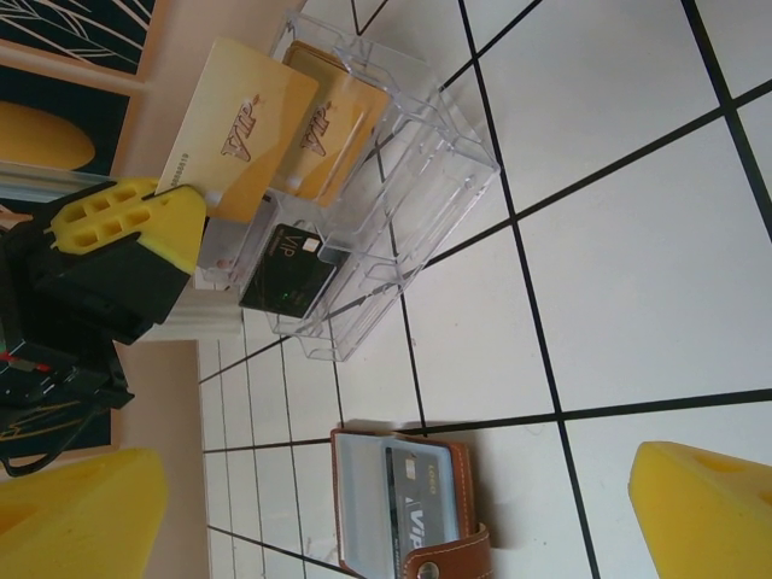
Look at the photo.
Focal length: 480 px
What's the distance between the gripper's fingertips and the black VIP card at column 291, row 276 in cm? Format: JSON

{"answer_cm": 25.4}

